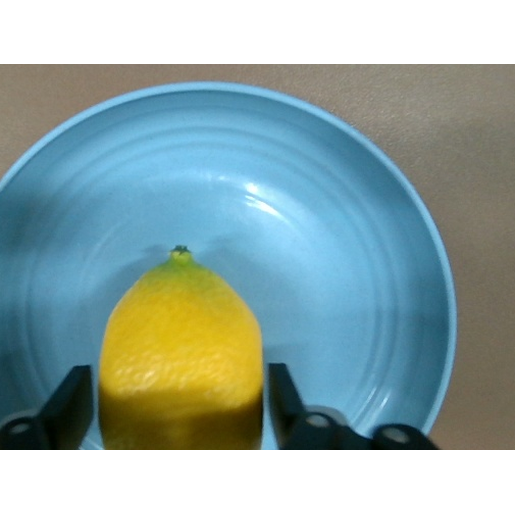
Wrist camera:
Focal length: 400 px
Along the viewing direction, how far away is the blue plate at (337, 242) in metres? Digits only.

0.168

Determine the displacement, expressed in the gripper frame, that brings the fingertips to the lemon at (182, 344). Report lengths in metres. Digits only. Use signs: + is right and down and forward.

(0.003, -0.030, -0.039)

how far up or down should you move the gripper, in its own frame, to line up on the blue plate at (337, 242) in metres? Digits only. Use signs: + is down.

-0.055

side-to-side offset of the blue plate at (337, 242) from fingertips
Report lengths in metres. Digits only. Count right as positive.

0.067

